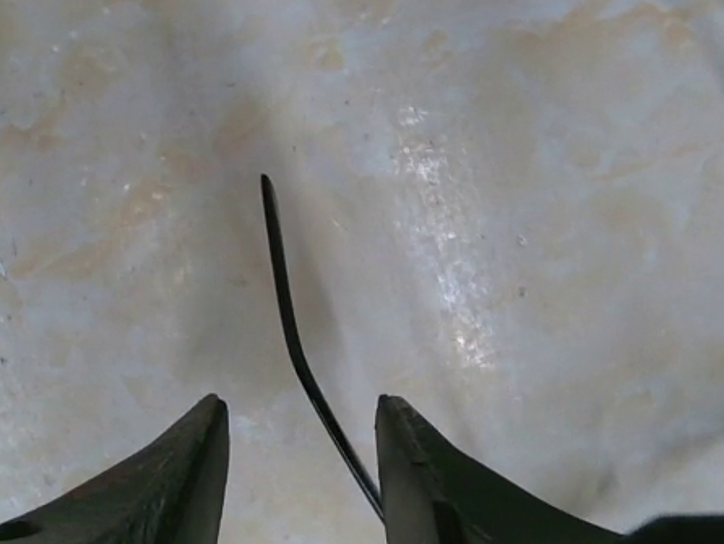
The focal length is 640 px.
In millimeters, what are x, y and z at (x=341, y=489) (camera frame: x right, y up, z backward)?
(-6, -68, -193)

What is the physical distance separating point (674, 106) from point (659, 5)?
1.02 inches

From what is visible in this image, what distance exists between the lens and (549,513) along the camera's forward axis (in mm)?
81

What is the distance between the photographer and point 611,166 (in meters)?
0.182

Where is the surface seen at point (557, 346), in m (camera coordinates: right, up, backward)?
(0.058, -0.023, -0.192)

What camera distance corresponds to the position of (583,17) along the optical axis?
0.172 meters

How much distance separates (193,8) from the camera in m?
0.159

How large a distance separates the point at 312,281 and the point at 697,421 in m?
0.130

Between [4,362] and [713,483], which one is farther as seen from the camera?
[713,483]

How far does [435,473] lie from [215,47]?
11.9cm

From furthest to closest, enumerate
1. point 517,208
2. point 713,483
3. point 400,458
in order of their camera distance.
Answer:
1. point 713,483
2. point 517,208
3. point 400,458

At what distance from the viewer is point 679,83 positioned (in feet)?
0.588

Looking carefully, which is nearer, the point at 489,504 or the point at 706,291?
the point at 489,504

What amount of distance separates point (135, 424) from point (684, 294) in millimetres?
166

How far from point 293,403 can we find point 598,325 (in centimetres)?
9.3

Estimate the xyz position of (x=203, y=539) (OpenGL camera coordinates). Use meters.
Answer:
(-0.029, -0.050, -0.112)

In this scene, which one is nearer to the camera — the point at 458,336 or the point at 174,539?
the point at 174,539

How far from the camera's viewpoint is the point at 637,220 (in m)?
0.186

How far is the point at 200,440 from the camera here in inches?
4.26

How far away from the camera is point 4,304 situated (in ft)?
0.551

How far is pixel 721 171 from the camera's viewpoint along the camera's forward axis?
186 mm

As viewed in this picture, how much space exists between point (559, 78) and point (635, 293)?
0.066 m

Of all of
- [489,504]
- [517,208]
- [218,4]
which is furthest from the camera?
[517,208]
